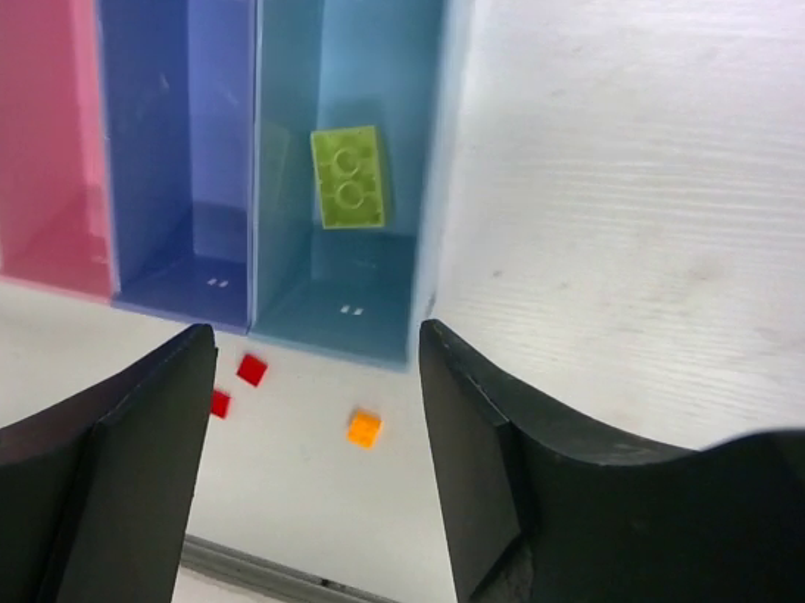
Which of these is tinier in real life, the light blue bin located at x=355, y=6 or the yellow-green lego located at x=349, y=175? Answer in JSON.
=> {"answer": "yellow-green lego"}
Given the yellow-green lego located at x=349, y=175, is the light blue bin located at x=355, y=6 down or up from it in the picture? Answer in JSON.
=> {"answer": "up"}
